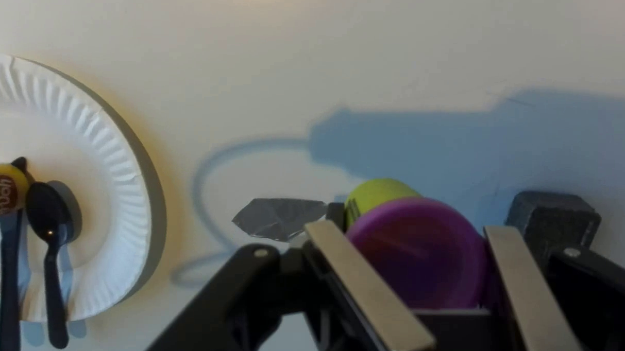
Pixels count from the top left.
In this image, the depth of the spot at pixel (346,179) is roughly 282 millimeters.
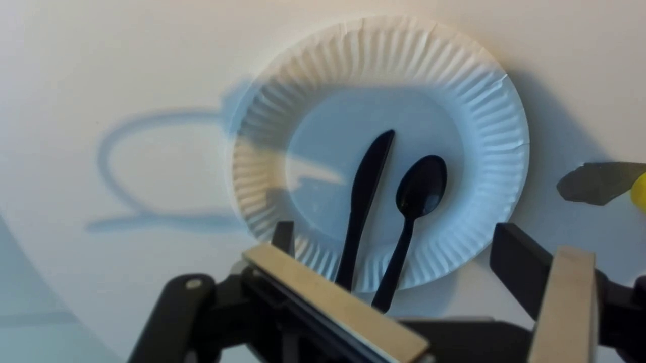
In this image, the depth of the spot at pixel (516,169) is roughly 275 millimeters.
